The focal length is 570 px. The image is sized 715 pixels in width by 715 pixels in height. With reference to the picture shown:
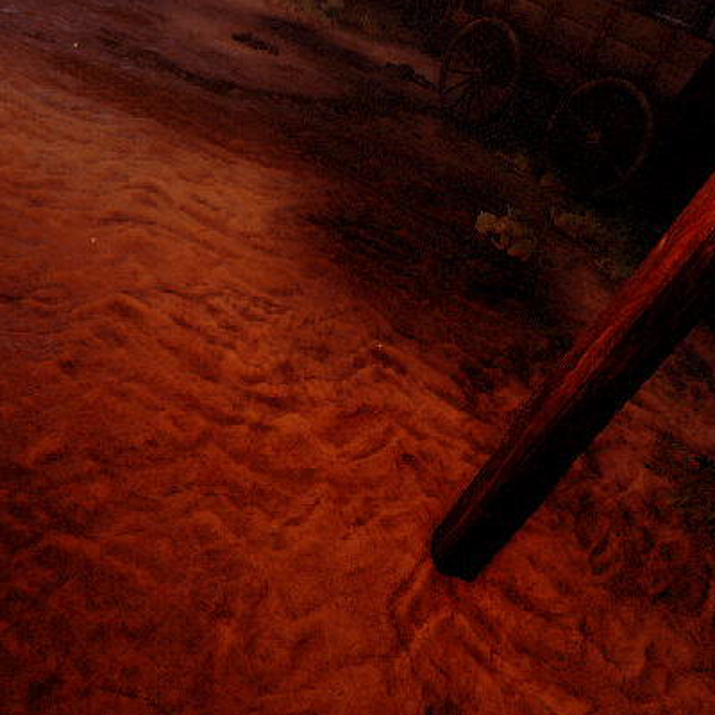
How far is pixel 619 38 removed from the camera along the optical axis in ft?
20.9

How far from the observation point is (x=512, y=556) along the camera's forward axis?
238cm

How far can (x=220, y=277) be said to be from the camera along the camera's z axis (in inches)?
128

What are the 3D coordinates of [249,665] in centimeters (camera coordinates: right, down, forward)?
(-34, 96, 166)

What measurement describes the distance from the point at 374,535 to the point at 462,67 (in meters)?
10.9

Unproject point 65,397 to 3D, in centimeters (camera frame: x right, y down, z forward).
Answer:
(-120, 17, 222)

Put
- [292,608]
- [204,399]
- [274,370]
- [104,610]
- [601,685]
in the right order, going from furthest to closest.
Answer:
[274,370]
[204,399]
[601,685]
[292,608]
[104,610]

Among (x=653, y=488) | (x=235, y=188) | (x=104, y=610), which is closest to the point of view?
(x=104, y=610)

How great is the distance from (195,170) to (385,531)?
3.14 meters

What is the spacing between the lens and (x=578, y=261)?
5.36m

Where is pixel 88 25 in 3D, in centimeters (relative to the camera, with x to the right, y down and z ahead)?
(-284, -344, 608)

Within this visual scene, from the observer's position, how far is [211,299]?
10.0ft

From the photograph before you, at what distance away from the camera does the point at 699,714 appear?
6.92 feet

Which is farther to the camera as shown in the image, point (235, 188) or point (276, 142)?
point (276, 142)

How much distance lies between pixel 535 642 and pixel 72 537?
5.56 ft

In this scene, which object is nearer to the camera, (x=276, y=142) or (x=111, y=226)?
(x=111, y=226)

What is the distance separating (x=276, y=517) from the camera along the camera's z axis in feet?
6.95

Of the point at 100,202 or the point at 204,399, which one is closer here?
the point at 204,399

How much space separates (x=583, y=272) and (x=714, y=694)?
3636 mm

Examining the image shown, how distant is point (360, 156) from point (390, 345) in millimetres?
3030

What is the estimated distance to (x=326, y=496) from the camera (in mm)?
2267

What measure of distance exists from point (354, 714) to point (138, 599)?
0.76m

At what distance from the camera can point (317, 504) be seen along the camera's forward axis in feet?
7.31
